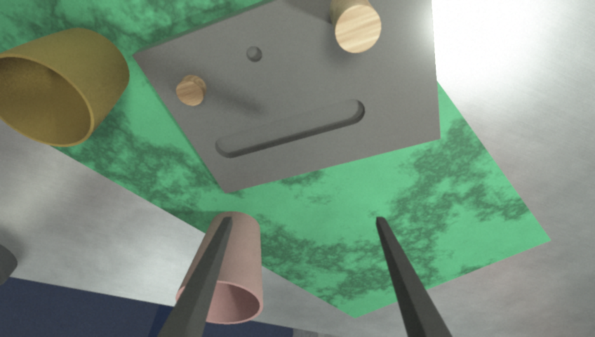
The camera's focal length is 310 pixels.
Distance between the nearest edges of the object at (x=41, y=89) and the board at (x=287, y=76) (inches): 0.5 inches
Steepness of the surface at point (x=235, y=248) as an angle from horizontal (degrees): 82°
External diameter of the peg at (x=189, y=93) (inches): 0.7 inches
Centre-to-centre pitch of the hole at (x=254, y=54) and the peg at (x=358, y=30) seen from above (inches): 2.6 inches
